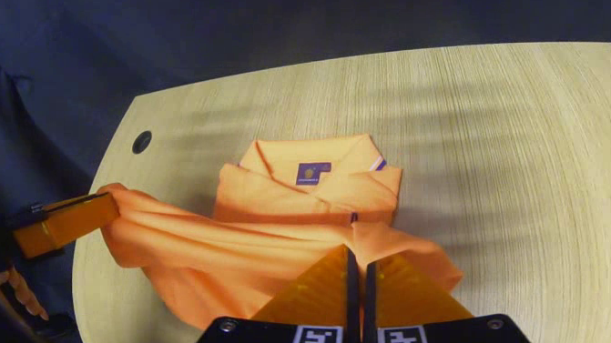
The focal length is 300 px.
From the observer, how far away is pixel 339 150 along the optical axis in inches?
13.77

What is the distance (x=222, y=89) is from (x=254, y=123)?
0.440ft

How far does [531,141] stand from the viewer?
0.823 ft

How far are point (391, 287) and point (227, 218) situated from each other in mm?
281

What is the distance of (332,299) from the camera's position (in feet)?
0.341

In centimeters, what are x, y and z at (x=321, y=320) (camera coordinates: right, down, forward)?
(0.3, 6.0, 9.0)

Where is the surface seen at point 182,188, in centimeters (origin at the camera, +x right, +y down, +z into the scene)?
(-18.6, 3.5, 41.5)

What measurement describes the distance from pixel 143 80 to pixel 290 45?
39.0 cm

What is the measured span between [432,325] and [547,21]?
42.0 cm

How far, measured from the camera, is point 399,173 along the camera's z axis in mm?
303

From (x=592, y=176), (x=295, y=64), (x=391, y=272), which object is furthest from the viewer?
(x=295, y=64)

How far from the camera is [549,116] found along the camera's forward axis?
251 millimetres

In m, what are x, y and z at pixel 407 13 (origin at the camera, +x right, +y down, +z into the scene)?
(0.122, -0.222, 0.297)

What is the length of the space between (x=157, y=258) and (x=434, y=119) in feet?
1.101

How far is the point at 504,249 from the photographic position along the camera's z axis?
8.43 inches

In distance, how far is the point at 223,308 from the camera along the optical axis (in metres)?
0.221

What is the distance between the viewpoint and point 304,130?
38.8 centimetres

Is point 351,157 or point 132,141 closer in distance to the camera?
point 351,157

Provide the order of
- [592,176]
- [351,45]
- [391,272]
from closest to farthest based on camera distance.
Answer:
[391,272] < [592,176] < [351,45]

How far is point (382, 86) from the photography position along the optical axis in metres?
0.371

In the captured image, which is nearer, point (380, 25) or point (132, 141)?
point (380, 25)

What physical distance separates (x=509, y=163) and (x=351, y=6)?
11.16 inches

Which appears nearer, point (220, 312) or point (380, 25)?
point (220, 312)
